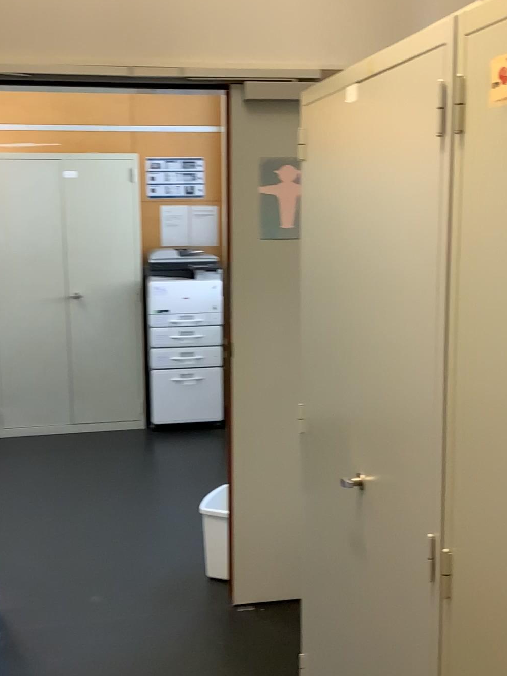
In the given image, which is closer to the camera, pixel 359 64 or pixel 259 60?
pixel 359 64

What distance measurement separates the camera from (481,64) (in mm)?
1226

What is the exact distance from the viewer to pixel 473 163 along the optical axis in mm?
1264

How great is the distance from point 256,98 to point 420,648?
2006 millimetres

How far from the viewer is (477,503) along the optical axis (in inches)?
51.0

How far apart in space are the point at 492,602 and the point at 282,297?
6.24 ft

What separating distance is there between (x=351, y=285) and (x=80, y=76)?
1.42 metres

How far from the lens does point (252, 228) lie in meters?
3.00

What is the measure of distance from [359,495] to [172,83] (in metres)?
1.65

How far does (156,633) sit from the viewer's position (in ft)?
9.89

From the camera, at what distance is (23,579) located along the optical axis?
11.1 ft

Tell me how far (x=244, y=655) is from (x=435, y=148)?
211 cm

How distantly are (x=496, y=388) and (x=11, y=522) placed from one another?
3.30 metres

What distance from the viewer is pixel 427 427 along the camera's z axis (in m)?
1.48

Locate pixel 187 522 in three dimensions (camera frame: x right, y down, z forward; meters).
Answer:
(-0.33, 0.92, 4.05)

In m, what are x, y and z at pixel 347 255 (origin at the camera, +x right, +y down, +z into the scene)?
(0.22, -0.19, 1.90)

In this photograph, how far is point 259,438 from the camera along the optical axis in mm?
3148

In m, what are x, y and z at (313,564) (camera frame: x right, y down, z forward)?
(0.17, 0.63, 2.28)

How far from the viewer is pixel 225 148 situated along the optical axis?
9.81ft
